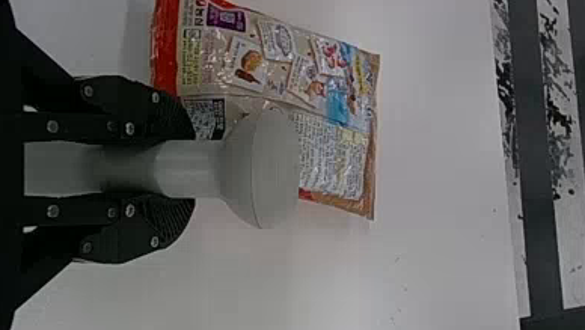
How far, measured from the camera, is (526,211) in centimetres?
175.5

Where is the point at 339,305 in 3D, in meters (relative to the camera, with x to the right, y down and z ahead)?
(0.046, 0.137, 0.317)

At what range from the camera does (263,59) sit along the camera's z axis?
0.857ft

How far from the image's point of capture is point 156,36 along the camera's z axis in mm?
243

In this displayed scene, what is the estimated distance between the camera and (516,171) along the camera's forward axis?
1758 millimetres

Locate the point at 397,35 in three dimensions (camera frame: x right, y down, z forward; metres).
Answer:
(0.129, -0.160, 0.401)

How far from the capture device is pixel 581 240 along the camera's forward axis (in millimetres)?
1970

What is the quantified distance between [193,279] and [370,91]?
23.5 centimetres

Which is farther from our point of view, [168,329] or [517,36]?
[517,36]

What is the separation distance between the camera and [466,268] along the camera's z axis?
0.402 meters

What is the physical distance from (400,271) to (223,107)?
0.844 ft

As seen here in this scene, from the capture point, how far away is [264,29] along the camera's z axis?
0.872 feet

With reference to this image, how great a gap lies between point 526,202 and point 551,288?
19.57 inches

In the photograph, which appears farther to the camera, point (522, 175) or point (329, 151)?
point (522, 175)

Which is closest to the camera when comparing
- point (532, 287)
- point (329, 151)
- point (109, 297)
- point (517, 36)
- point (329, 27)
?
point (109, 297)

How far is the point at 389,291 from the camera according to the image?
345 millimetres

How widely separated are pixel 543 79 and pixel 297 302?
2415mm
